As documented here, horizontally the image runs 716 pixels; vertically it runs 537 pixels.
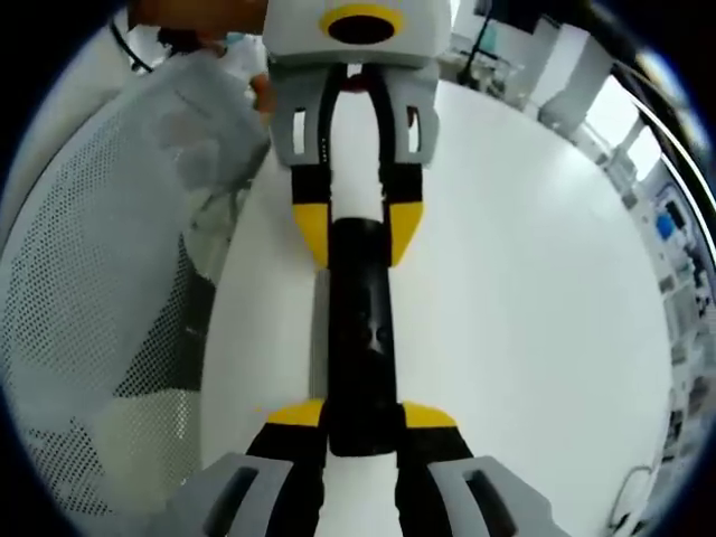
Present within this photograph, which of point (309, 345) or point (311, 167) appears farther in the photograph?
point (309, 345)

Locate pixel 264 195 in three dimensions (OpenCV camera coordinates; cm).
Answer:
(-8.8, -8.5, 19.6)

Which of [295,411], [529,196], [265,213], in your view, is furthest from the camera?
[529,196]

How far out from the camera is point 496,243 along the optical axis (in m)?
0.20

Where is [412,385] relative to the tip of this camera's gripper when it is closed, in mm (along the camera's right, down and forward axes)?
(24, 10, 18)

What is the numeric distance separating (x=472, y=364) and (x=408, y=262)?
0.306 feet

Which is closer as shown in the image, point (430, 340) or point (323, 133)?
point (323, 133)

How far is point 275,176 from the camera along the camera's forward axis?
0.21 m

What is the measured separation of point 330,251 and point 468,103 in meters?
0.54

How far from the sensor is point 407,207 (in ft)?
0.43

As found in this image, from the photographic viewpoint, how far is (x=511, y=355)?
6.32 inches

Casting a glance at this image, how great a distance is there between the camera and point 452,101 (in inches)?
14.45

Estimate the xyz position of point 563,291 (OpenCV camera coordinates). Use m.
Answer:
(0.229, 0.005, 0.194)

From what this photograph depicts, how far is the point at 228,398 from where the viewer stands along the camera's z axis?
0.13 meters

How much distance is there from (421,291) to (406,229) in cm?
5.5

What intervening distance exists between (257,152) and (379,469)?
1.058 feet

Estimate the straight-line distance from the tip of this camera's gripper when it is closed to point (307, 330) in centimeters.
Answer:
5.9

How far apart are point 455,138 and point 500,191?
117 millimetres

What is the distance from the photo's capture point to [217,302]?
151 mm

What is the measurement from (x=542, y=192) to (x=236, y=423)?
455 millimetres

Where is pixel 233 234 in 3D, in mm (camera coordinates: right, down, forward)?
(-106, -44, 176)

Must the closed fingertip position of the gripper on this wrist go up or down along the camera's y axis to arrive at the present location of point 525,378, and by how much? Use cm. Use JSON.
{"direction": "down", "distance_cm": 2.2}

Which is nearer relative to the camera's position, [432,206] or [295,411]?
[295,411]

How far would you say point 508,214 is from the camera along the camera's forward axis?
226 mm

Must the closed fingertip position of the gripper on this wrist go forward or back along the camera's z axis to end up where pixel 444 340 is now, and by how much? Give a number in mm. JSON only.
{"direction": "forward", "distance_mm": 33}

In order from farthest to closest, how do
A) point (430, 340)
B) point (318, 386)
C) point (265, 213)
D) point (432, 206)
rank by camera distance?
point (432, 206)
point (265, 213)
point (430, 340)
point (318, 386)

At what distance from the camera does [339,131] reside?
0.825 ft
